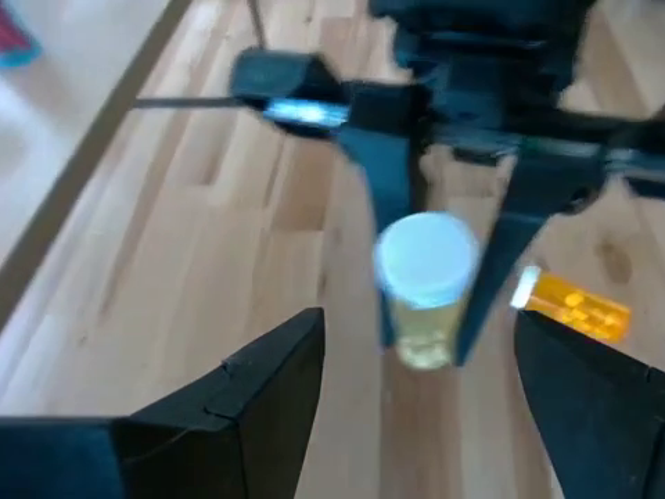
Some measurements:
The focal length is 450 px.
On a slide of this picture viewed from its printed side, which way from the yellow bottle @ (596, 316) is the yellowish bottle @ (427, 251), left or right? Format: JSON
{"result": "left"}

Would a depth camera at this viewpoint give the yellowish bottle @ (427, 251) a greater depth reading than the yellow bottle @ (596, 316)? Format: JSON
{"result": "no"}

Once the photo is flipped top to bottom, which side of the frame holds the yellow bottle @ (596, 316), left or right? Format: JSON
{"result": "right"}

